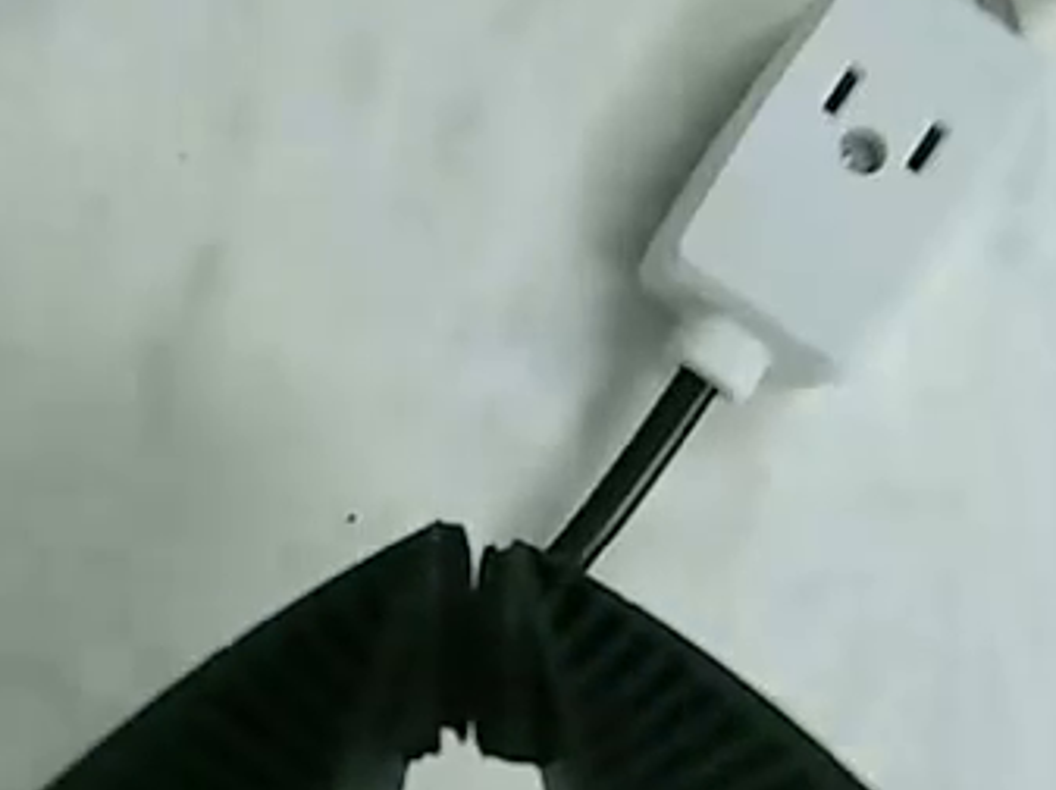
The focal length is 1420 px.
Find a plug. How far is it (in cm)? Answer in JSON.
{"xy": [869, 136], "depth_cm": 17.5}
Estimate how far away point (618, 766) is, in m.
0.102
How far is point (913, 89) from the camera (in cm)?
17.4
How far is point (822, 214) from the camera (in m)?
0.172
